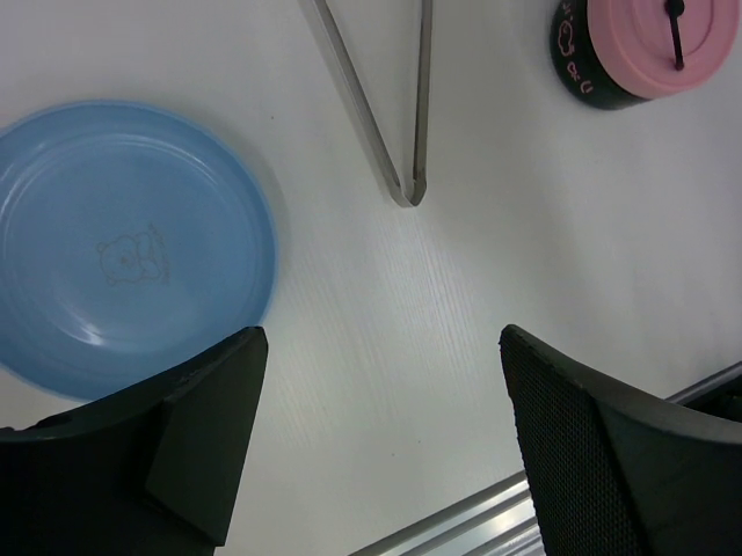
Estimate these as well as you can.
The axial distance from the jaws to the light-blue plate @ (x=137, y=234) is 142 millimeters.
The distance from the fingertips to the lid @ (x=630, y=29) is 326 millimeters.
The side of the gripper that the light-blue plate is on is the left.
